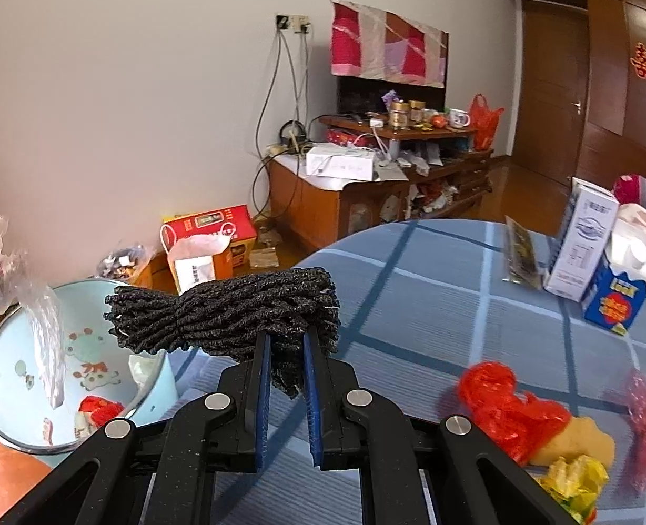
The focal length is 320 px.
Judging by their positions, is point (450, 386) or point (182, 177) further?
point (182, 177)

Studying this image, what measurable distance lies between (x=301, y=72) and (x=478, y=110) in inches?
47.35

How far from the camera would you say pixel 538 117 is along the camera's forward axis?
2885mm

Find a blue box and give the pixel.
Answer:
(615,302)

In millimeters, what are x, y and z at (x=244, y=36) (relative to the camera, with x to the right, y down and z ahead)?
(-297, -951, 1097)

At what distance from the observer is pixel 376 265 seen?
0.335m

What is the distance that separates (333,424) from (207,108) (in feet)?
4.464

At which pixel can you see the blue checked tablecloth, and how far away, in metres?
(418, 290), 0.308 metres

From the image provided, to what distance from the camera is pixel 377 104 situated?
147.3 cm

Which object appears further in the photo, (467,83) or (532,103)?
(532,103)

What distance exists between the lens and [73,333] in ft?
1.023

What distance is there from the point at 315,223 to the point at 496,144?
2.914 meters

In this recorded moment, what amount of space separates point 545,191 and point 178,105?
129.83 inches

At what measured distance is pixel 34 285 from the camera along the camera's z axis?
159 millimetres

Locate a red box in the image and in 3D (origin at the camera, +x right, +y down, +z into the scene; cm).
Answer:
(238, 222), at (-32.0, -15.2, 120.3)

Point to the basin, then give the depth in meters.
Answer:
(18, 375), 0.229 meters

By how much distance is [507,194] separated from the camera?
2431mm

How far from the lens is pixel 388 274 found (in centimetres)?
32.5

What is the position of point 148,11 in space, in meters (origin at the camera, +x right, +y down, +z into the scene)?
(-0.612, -0.941, 0.805)

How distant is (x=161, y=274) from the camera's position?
4.094ft

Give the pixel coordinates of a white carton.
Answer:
(585,238)

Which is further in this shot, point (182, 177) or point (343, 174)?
point (182, 177)

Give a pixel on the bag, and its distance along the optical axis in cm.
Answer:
(7, 275), 14.2 cm
